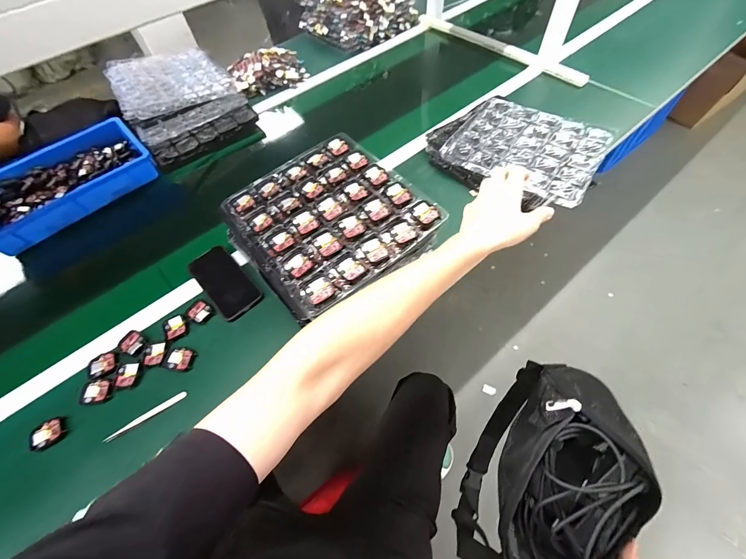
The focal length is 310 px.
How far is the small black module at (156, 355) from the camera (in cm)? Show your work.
Edge pixels: (142, 354), (165, 354)
True size ≈ 4.0 cm
Apparent size = 165 − 142 = 23 px
Depth = focal length × true size ÷ apparent size = 310 × 4.0 ÷ 23 = 53.9 cm
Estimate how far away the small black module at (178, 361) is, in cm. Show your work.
Edge pixels: (165, 360), (194, 360)
True size ≈ 4.9 cm
Apparent size = 194 − 165 = 29 px
Depth = focal length × true size ÷ apparent size = 310 × 4.9 ÷ 29 = 52.4 cm
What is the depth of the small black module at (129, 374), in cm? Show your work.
Edge pixels: (114, 376), (138, 376)
True size ≈ 4.0 cm
Apparent size = 138 − 114 = 24 px
Depth = focal length × true size ÷ apparent size = 310 × 4.0 ÷ 24 = 51.7 cm
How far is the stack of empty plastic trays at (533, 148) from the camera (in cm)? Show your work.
Edge pixels: (426, 137), (589, 187)
True size ≈ 38.0 cm
Apparent size = √((589 − 426)² + (187 − 137)²) = 170 px
Depth = focal length × true size ÷ apparent size = 310 × 38.0 ÷ 170 = 69.3 cm
